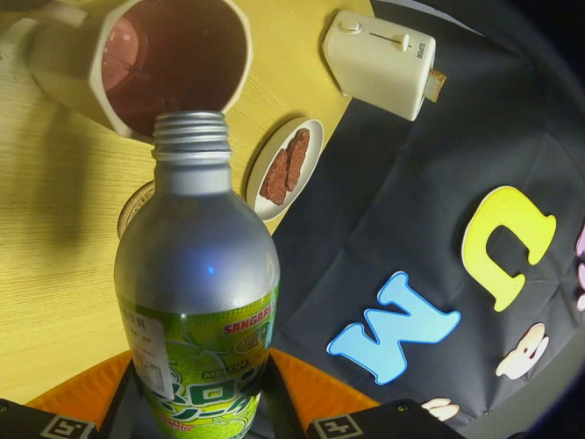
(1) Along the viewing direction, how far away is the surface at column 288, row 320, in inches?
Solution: I'd say 30.7 in.
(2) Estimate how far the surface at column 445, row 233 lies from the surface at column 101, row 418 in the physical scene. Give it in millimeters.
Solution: About 780 mm.
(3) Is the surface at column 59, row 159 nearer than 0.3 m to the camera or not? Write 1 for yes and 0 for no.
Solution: 1
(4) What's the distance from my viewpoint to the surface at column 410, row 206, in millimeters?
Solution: Somewhere near 699 mm.
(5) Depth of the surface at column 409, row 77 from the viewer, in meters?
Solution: Maybe 0.329 m.
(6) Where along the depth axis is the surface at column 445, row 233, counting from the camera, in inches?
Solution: Close to 26.7 in.
